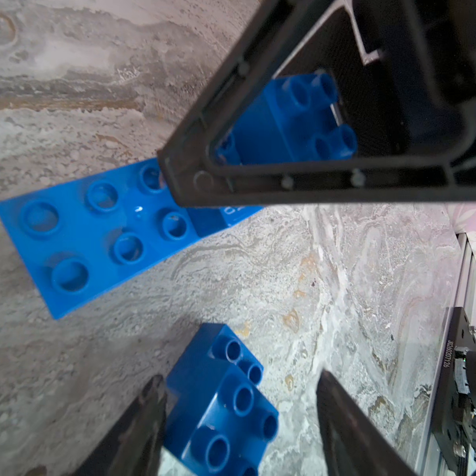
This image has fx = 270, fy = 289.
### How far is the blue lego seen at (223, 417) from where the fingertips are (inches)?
0.4

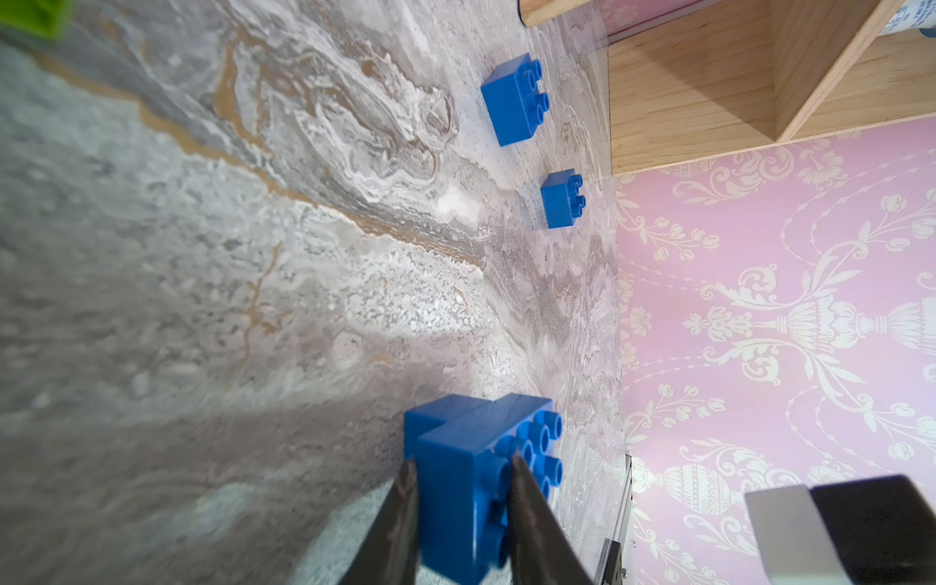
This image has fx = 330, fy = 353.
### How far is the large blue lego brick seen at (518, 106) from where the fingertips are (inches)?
6.3

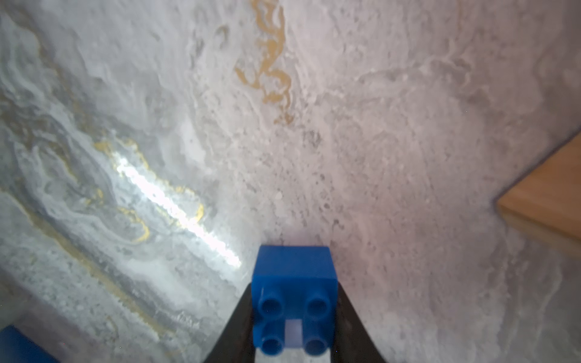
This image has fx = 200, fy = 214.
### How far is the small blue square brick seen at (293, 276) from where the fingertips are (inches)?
1.1

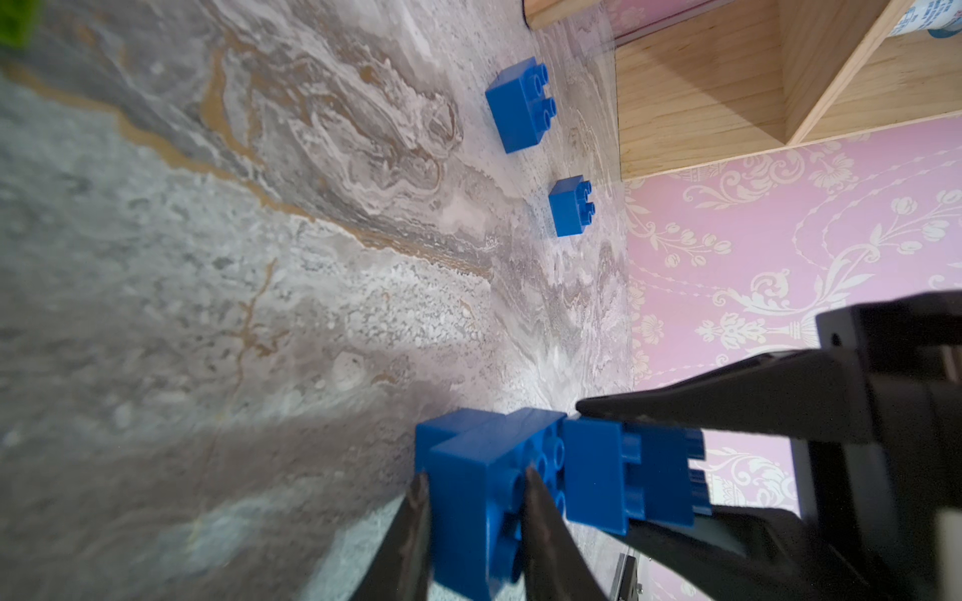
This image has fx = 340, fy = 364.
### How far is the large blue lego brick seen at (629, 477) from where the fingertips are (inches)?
2.3

